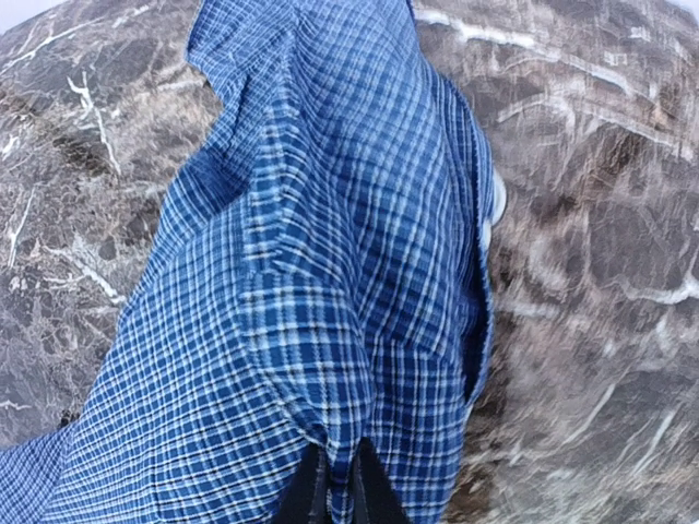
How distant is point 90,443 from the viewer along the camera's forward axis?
13.9cm

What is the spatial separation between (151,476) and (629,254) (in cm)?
26.4

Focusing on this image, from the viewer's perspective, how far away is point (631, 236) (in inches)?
6.94

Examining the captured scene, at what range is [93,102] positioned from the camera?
25.4 centimetres

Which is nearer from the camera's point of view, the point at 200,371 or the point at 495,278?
the point at 200,371

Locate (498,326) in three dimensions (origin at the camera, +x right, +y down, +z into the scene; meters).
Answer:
(0.080, 0.032, 0.176)

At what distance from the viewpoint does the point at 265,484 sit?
0.337 ft

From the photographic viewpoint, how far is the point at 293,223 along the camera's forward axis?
12.0cm

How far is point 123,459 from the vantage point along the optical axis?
127 millimetres

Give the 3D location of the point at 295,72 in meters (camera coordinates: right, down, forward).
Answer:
(-0.019, -0.083, 0.149)

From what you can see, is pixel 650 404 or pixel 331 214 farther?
pixel 650 404

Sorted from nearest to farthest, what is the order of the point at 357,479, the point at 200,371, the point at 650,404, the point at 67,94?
the point at 357,479 < the point at 200,371 < the point at 650,404 < the point at 67,94

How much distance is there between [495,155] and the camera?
0.198 m

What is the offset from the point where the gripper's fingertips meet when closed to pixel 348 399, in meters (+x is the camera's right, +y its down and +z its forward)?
(0.002, -0.015, 0.004)

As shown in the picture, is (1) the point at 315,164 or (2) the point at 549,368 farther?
(2) the point at 549,368

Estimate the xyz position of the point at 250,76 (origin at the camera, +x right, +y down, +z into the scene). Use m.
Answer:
(-0.058, -0.121, 0.219)

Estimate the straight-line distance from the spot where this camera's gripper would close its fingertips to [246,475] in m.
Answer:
0.037

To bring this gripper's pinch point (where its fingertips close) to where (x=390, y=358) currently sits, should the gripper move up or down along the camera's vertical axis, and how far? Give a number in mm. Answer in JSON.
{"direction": "up", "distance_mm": 20}

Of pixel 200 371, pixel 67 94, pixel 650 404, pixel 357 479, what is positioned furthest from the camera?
pixel 67 94

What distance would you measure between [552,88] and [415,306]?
193 mm

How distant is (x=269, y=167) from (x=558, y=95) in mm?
203

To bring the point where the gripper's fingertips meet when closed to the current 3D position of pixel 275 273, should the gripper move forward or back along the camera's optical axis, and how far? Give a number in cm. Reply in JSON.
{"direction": "forward", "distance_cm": 1.9}

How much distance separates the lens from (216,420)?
0.114 m

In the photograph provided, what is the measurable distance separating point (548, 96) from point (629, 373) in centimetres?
17.9

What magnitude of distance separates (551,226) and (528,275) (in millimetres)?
33

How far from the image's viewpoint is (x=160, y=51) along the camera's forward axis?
0.256 m

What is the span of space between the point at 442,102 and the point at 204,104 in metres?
0.161
